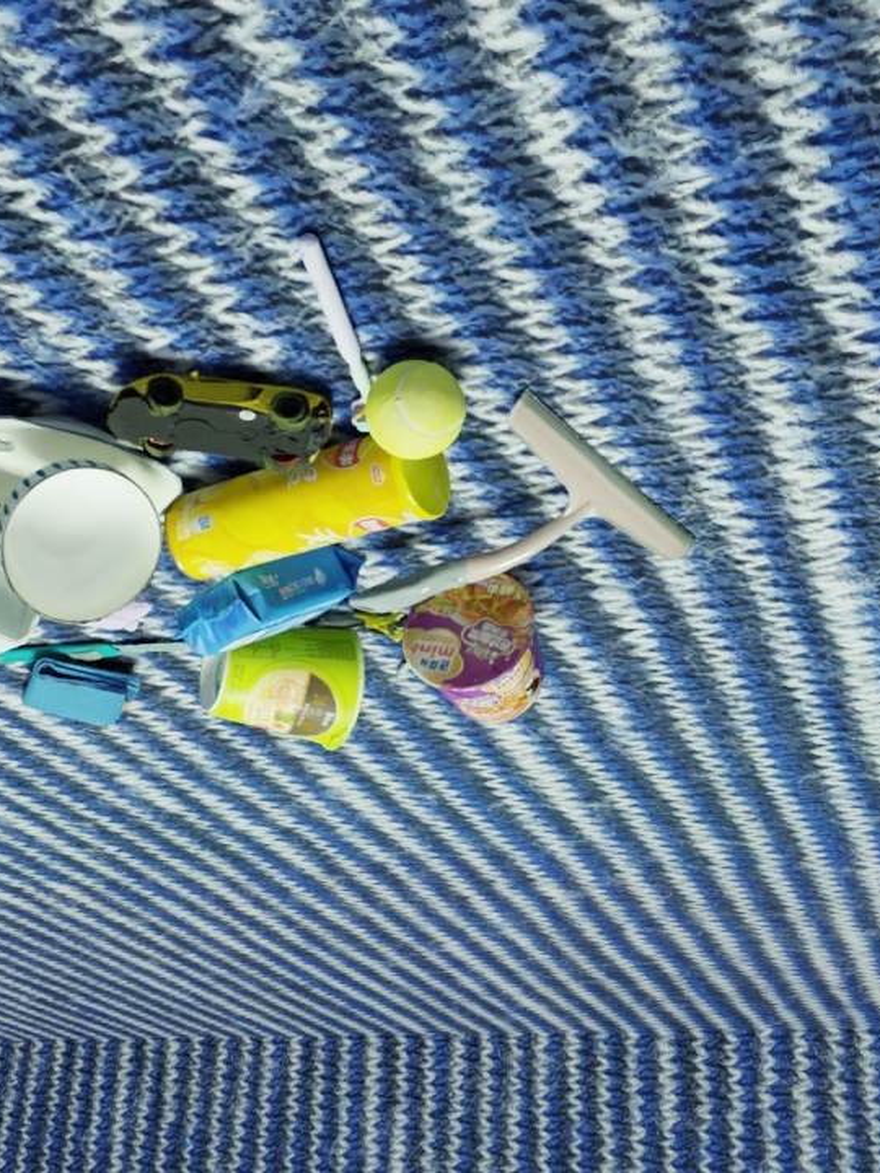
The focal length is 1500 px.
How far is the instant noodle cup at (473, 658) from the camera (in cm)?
124.7
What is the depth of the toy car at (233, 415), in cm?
102.6
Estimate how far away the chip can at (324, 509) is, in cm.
109.6
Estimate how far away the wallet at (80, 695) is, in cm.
148.4
